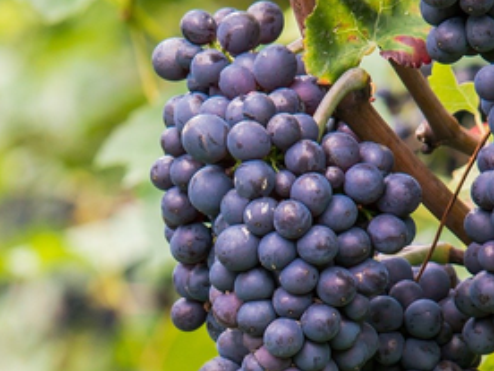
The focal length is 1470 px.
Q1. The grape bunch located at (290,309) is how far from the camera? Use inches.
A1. 17.2 inches.

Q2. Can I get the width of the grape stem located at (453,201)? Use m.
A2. 0.002 metres.

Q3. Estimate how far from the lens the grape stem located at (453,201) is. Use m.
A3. 0.488 metres.

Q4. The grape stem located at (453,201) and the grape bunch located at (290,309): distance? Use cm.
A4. 8.6 centimetres.

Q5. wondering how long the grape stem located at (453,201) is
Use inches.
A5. 2.1 inches.

